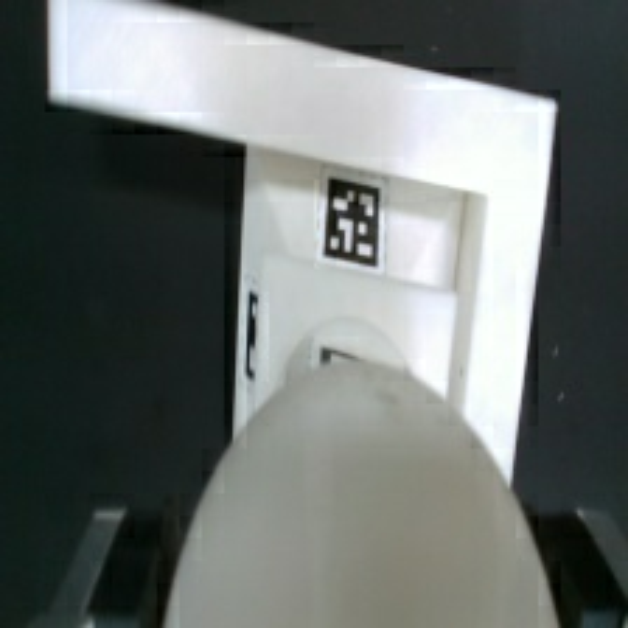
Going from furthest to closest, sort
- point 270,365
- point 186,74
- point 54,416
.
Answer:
1. point 54,416
2. point 186,74
3. point 270,365

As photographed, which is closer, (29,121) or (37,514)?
(29,121)

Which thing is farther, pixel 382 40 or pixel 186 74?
pixel 382 40

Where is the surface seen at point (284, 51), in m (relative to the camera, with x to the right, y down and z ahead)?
(-0.011, -0.049, 0.150)

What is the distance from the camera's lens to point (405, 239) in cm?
17.5

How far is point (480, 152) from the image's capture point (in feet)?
0.520

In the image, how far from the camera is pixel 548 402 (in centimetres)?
19.7

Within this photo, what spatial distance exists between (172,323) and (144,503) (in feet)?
0.164

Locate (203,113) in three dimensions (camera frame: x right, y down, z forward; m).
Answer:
(-0.040, -0.038, 0.152)

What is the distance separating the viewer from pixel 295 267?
0.126m

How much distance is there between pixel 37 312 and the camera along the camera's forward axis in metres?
0.192

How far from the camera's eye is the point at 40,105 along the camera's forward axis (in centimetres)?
18.1

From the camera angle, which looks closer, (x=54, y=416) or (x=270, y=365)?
(x=270, y=365)

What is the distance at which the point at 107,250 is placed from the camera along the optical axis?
7.42 inches

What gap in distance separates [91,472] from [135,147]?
8.6 cm

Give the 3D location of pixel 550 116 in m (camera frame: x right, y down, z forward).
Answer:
(0.083, -0.039, 0.158)

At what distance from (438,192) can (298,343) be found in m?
0.078

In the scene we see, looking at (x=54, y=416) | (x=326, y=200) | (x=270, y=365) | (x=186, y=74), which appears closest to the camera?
(x=270, y=365)

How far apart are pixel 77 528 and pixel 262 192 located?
0.125 meters

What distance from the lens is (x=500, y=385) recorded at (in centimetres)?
16.7

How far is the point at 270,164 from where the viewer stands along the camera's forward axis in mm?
173

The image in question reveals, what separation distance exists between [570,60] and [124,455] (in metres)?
0.212

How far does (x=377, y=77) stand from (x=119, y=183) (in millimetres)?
109
